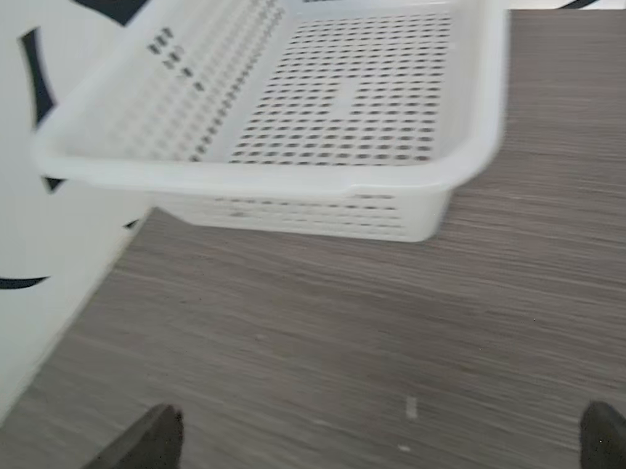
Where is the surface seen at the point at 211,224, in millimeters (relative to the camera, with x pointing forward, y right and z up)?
(329, -74, 9)

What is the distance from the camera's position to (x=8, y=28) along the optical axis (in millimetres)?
331

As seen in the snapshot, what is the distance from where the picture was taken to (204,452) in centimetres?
24.0

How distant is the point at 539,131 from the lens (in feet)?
0.98

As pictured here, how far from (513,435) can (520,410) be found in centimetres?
1.2

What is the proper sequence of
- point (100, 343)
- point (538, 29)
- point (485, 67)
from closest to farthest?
point (485, 67)
point (100, 343)
point (538, 29)

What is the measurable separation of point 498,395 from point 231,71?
34.8cm

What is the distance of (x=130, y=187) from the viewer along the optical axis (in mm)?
232

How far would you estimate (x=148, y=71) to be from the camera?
0.33 metres

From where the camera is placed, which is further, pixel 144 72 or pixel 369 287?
pixel 144 72

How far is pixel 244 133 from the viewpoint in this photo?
15.08 inches

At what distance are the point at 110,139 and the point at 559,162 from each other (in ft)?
1.05

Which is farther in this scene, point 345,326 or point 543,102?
point 543,102

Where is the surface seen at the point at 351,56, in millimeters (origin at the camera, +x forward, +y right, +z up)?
(409, 41, 171)

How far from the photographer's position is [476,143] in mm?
175

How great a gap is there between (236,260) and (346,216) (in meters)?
0.09

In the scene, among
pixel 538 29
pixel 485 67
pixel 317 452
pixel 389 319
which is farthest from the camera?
pixel 538 29

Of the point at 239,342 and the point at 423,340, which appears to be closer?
the point at 423,340

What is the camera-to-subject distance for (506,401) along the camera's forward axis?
0.680ft

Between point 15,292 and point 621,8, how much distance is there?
605mm

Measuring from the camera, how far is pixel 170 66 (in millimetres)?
350

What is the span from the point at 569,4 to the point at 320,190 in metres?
0.38

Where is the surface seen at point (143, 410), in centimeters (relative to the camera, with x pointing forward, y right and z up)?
(26.5, -9.6, -9.5)
